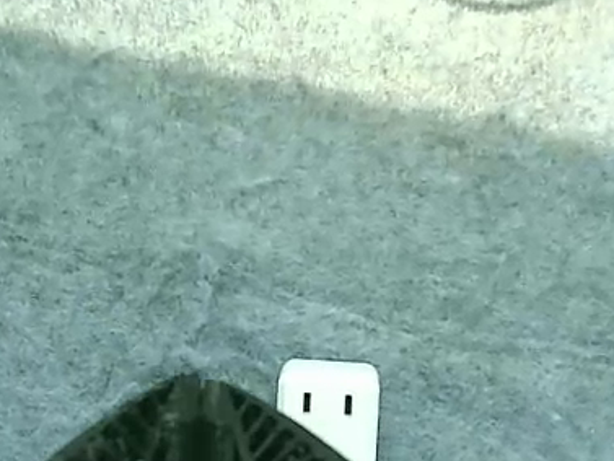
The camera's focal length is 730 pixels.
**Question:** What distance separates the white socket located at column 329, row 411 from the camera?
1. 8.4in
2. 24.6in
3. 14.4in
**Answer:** 1. 8.4in

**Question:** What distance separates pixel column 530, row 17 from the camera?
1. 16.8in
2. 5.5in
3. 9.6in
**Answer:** 3. 9.6in

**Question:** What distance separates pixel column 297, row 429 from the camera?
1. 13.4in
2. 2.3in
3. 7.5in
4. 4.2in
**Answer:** 4. 4.2in

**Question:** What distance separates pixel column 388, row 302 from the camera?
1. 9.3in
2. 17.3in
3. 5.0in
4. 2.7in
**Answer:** 1. 9.3in

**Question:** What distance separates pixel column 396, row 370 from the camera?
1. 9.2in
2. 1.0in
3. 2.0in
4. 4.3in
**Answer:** 1. 9.2in

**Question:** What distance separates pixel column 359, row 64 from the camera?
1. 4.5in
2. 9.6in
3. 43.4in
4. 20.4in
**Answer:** 2. 9.6in

